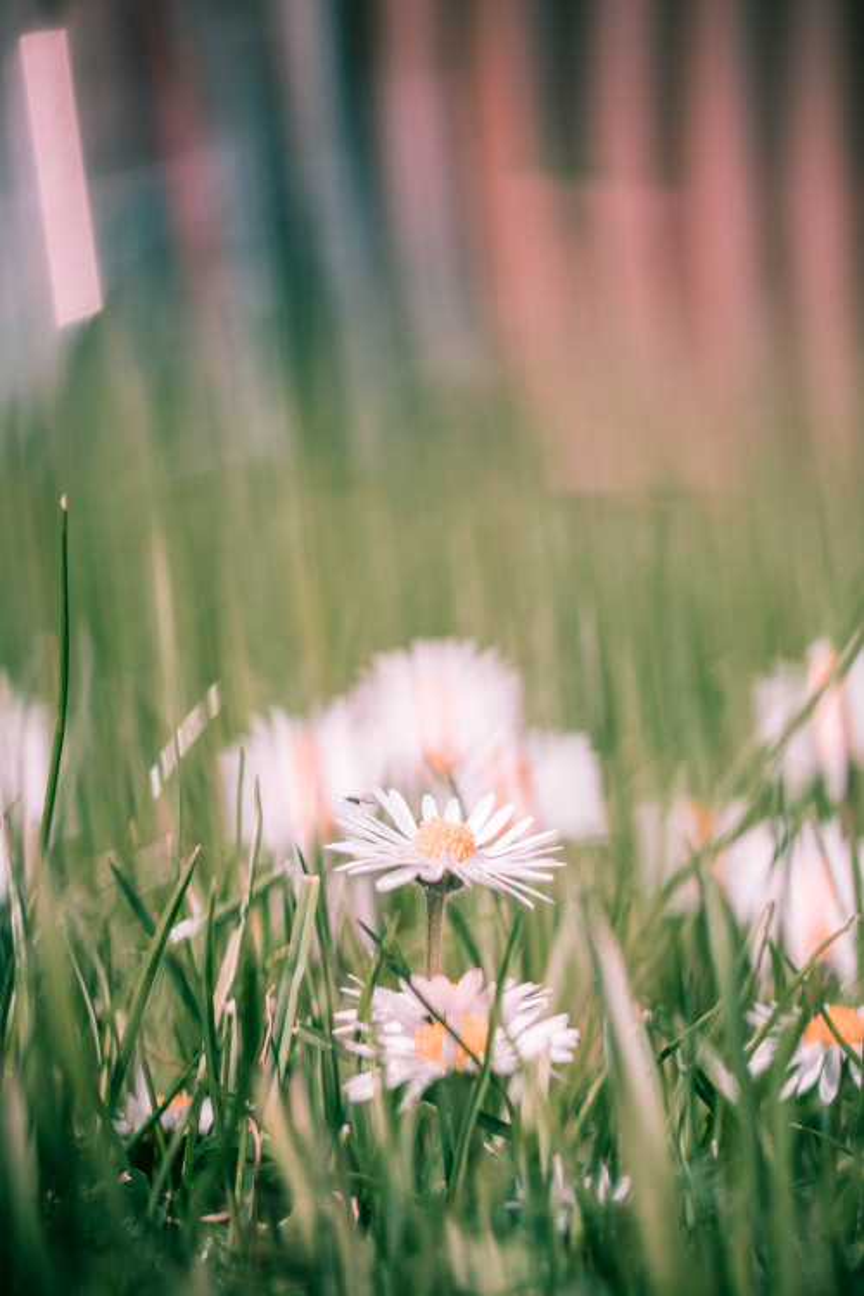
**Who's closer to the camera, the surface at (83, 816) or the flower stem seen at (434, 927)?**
The flower stem seen at (434, 927)

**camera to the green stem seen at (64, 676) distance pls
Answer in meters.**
0.154 meters

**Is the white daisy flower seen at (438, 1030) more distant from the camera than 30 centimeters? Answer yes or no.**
No

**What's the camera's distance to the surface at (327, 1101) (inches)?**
6.0 inches

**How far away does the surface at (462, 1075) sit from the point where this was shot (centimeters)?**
14.7 centimeters

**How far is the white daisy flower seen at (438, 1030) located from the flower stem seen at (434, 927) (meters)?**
0.010 meters

